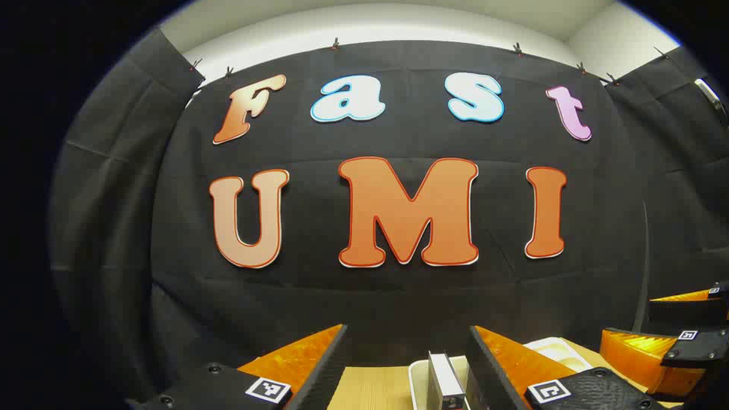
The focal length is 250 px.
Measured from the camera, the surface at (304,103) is 70 centimetres away.
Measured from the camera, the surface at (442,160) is 62 centimetres away.
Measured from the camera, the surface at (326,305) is 62 centimetres away.
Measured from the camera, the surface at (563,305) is 50 centimetres away.
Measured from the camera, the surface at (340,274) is 62 centimetres away.
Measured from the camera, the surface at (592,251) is 51 centimetres away.
